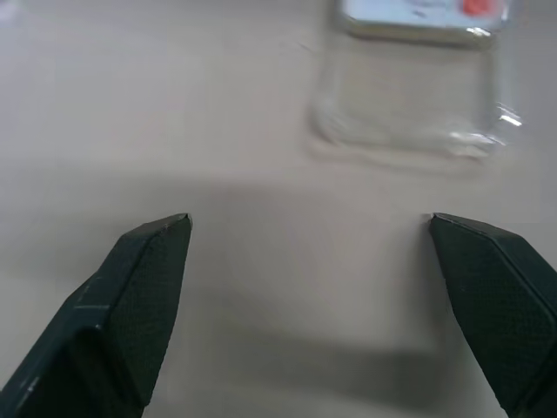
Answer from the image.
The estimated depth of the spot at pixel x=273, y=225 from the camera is 10.4 centimetres.
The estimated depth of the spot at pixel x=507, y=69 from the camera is 10.9 centimetres.
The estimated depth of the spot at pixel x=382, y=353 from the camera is 9.0 centimetres.
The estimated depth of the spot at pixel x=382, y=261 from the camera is 9.9 centimetres.
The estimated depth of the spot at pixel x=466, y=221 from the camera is 8.7 centimetres.
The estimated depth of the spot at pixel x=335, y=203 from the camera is 10.5 centimetres.
